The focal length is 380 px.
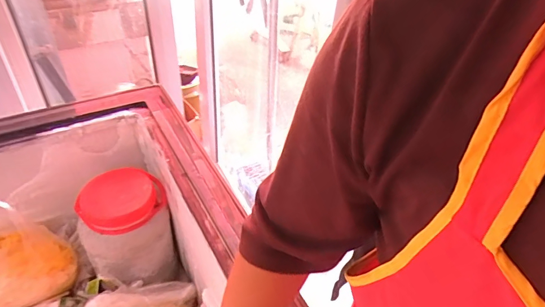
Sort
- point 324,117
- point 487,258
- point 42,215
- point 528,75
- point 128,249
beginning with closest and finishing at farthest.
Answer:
1. point 528,75
2. point 487,258
3. point 324,117
4. point 128,249
5. point 42,215

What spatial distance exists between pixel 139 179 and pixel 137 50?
116.7cm

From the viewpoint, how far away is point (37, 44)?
1000mm

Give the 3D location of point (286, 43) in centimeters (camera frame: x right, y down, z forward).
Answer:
(10.4, -82.5, 288.1)

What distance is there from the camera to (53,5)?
1468 millimetres

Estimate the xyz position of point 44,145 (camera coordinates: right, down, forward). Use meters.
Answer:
(-0.437, -0.016, 0.736)

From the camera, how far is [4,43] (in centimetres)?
84.9

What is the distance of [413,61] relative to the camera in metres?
0.19

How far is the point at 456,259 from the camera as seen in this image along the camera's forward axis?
19.8cm

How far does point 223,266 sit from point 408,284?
36.4 cm

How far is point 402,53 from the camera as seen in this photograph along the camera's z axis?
0.639ft

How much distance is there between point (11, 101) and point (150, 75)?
112.7cm

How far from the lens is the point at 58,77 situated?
1040 millimetres

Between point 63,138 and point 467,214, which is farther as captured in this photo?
point 63,138

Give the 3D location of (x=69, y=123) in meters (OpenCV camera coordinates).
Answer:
(-0.400, -0.058, 0.754)

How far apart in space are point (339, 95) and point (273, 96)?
0.91m

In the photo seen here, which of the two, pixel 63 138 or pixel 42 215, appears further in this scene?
pixel 42 215

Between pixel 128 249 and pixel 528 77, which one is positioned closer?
pixel 528 77

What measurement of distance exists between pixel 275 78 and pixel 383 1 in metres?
0.86

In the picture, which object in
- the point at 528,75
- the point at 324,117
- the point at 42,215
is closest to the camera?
the point at 528,75

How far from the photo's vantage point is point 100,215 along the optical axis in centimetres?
69.2

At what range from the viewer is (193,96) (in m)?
2.12
